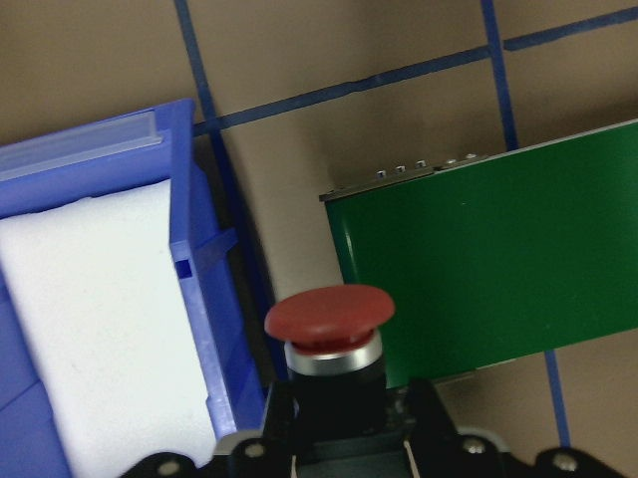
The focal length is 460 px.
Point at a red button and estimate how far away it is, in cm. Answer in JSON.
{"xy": [329, 319], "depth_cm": 13.0}
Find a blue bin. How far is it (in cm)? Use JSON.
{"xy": [143, 148], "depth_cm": 32.3}
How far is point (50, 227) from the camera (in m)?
0.365
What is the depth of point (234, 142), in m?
0.388
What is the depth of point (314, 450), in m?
0.132
